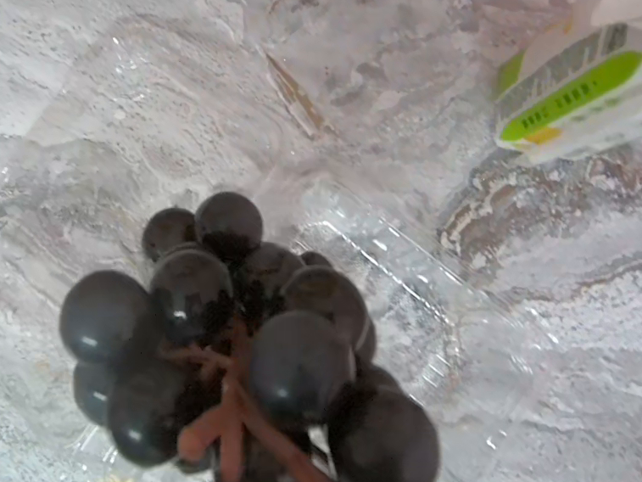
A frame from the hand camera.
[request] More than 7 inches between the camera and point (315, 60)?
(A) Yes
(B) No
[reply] (A)
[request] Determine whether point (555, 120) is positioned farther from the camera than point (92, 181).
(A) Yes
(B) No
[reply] (B)
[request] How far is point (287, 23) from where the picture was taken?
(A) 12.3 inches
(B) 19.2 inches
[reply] (A)
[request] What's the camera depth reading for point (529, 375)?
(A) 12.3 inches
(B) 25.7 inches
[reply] (A)
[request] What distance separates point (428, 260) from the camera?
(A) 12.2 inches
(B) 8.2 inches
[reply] (A)
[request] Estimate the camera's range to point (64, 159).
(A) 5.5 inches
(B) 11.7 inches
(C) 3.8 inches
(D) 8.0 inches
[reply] (B)
